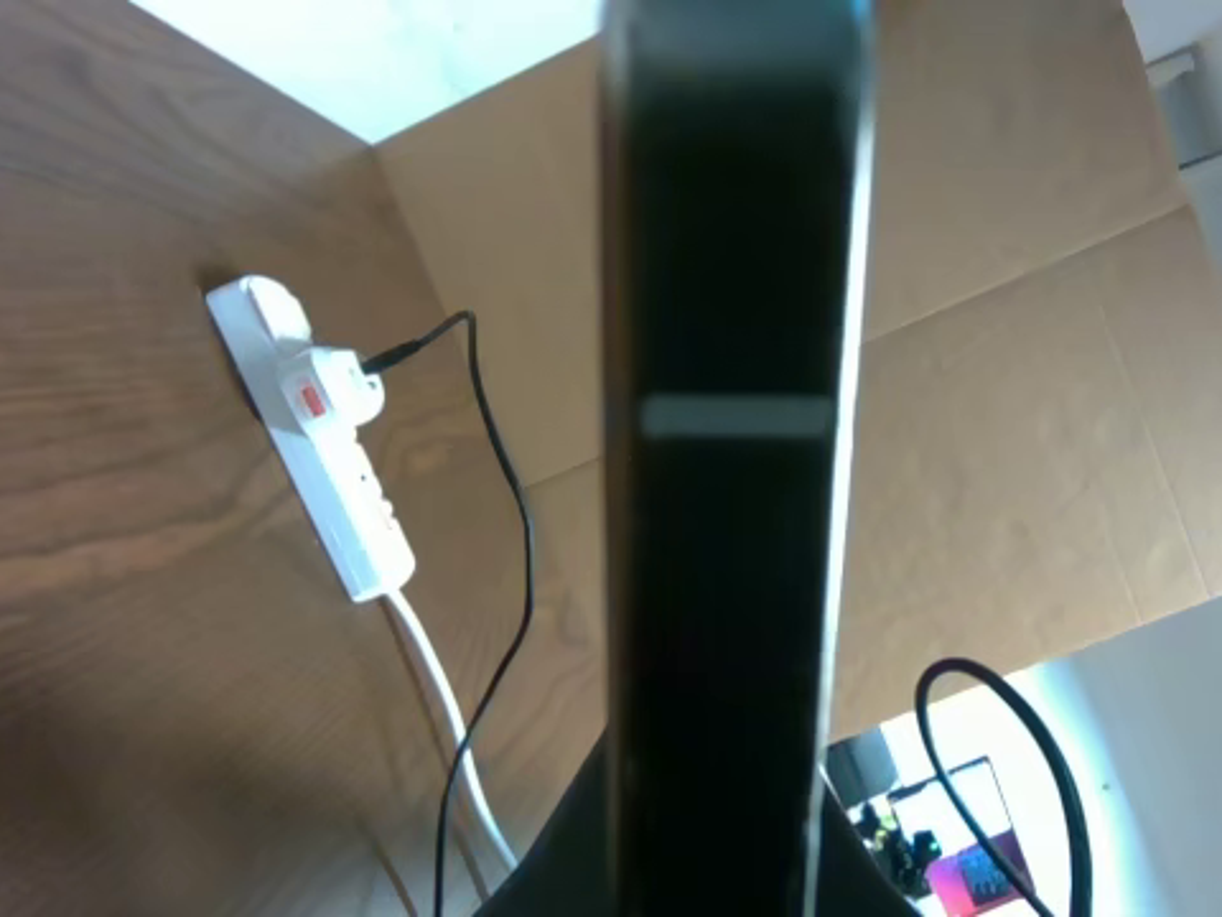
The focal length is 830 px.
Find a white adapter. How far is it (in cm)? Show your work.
Position in the image: (316, 393)
Edge pixels: (258, 277), (409, 577)
Apparent size = sqrt((409 - 258)^2 + (577 - 277)^2) = 336 px
Actual size ≈ 20.3 cm
Depth = focal length * actual size / apparent size = 830 * 20.3 / 336 = 50.1 cm
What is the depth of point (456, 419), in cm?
80.8
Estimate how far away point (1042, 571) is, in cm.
89.7
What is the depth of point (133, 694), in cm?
32.5
